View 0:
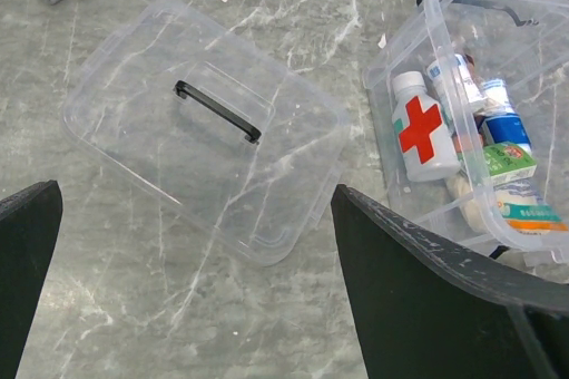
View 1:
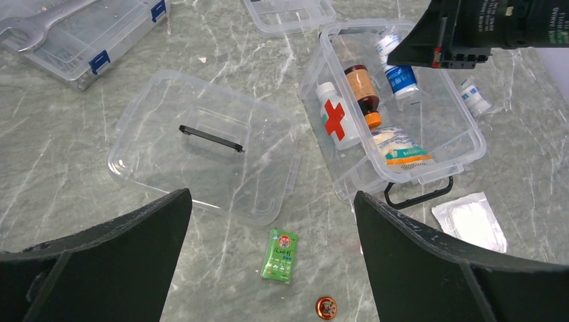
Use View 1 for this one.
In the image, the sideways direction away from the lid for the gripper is right.
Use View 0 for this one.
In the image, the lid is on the left.
